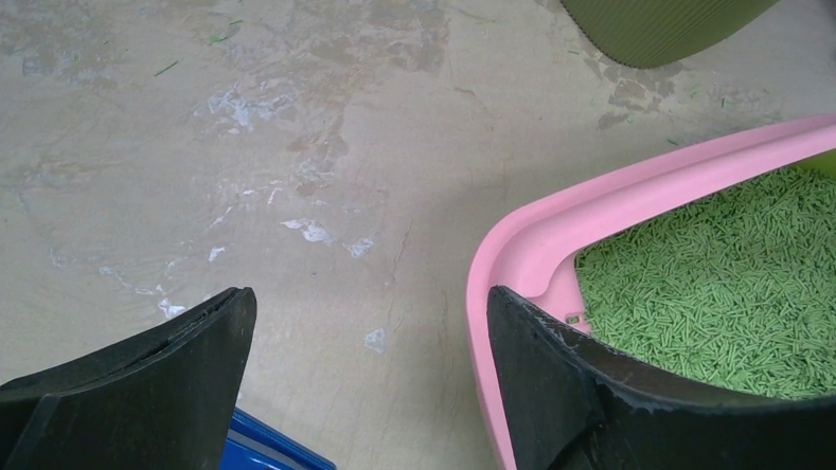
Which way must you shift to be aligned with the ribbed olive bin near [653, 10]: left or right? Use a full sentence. To grasp the ribbed olive bin near [653, 10], the jaws have to slide right.
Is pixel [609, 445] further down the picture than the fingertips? Yes.
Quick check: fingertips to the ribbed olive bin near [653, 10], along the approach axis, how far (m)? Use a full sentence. Looking down the gripper's axis, the fingertips are behind the ribbed olive bin near [653, 10] by 0.280 m.
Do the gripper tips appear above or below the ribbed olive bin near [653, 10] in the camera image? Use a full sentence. In the camera image, the gripper tips are below the ribbed olive bin near [653, 10].
